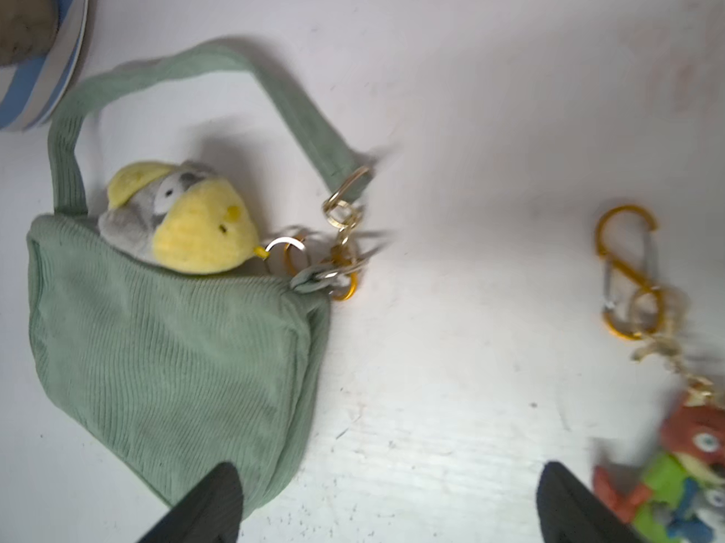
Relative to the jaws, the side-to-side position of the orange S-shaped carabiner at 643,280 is 105 mm right.
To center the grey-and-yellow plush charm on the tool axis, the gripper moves 109 mm left and 24 mm up.
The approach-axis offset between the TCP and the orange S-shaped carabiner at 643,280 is 75 mm.
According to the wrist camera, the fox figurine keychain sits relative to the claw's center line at 45 mm down.
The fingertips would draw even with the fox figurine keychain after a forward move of 27 mm.
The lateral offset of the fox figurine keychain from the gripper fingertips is 113 mm right.
